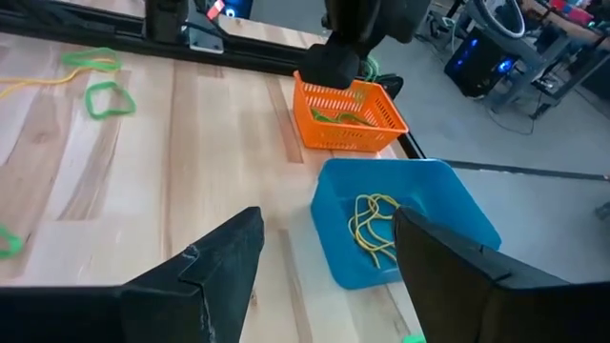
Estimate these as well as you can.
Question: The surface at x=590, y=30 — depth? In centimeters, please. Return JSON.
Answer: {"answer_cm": 223.1}

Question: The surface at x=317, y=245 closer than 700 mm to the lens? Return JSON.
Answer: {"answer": true}

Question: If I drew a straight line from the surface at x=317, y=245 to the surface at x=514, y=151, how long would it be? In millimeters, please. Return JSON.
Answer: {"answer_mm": 2793}

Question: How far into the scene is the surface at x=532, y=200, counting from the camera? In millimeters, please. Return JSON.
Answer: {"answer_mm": 2129}

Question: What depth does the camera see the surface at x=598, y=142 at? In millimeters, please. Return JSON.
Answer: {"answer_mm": 3243}

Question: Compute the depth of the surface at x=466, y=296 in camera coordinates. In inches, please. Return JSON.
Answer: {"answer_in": 2.7}

